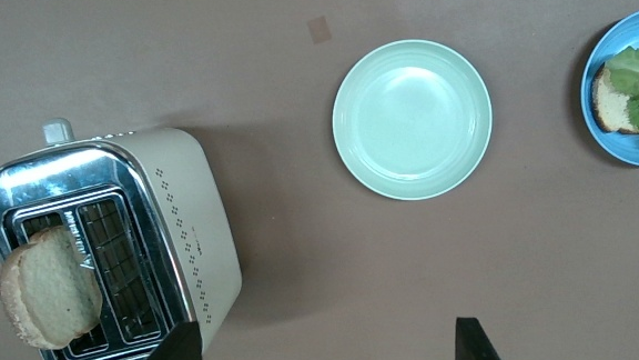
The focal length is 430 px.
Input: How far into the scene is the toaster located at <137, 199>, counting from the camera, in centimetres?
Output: 38.5 centimetres
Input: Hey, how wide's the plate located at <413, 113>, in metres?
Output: 0.200 metres
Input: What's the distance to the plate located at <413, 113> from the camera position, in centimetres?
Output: 55.0 centimetres
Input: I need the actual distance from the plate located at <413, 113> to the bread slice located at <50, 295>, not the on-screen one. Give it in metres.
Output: 0.423 metres
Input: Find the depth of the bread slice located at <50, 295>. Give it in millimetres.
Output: 373 millimetres
